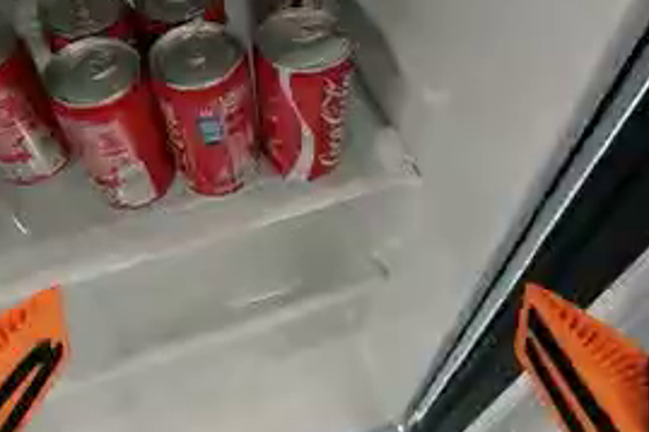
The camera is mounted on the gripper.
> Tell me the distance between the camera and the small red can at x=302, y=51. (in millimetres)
Somewhere near 322 millimeters.
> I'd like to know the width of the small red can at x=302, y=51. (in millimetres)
I'd say 52 millimeters.
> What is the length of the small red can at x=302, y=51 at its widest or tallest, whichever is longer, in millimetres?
I'd say 109 millimeters.
